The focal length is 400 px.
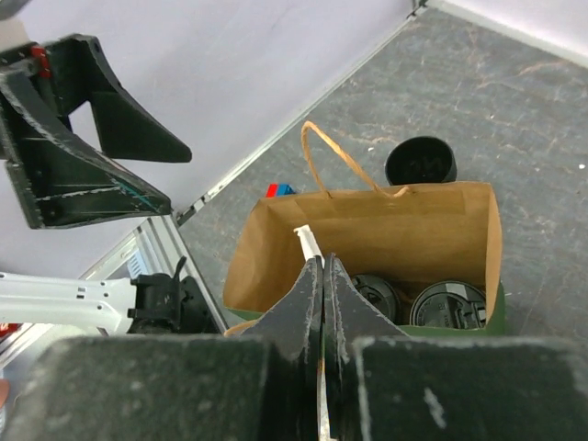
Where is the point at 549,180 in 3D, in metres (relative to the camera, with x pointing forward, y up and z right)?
(0.526, 0.056, 0.360)

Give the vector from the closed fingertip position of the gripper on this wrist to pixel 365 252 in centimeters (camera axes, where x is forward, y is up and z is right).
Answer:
(29.1, -1.8, 6.9)

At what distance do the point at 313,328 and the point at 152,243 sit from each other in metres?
0.821

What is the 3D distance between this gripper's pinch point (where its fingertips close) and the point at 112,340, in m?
0.116

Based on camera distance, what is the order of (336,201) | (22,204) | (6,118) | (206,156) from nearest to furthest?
(6,118) < (22,204) < (336,201) < (206,156)

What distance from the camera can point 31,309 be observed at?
507 millimetres

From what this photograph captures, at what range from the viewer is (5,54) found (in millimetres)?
263

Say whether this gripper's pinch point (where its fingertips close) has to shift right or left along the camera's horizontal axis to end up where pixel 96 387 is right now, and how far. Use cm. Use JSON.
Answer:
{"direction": "left", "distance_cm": 2.7}

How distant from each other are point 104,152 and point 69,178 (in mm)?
101

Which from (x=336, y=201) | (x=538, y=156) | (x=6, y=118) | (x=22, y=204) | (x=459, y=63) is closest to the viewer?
(x=6, y=118)

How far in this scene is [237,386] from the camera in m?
0.032

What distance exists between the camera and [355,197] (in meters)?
0.349

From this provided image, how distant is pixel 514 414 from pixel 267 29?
827 millimetres

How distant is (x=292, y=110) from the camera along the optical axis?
859 millimetres

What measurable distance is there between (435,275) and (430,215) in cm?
13.2

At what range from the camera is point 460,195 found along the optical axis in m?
0.310

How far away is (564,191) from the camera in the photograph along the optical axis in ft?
1.672

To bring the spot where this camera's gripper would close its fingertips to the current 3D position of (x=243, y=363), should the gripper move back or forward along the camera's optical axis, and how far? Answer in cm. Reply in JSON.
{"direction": "back", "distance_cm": 11.6}

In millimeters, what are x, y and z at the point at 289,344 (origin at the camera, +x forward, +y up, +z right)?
(74, -23, -1)

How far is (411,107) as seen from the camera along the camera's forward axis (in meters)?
0.702

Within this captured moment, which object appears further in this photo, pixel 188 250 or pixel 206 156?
pixel 206 156

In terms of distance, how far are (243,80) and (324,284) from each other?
0.759 metres

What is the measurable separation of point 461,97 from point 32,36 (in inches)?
26.45

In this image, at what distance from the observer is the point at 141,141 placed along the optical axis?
362 millimetres

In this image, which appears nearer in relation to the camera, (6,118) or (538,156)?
(6,118)

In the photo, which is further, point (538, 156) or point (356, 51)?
point (356, 51)

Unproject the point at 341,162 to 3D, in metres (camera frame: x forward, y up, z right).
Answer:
(0.718, 0.106, 0.088)
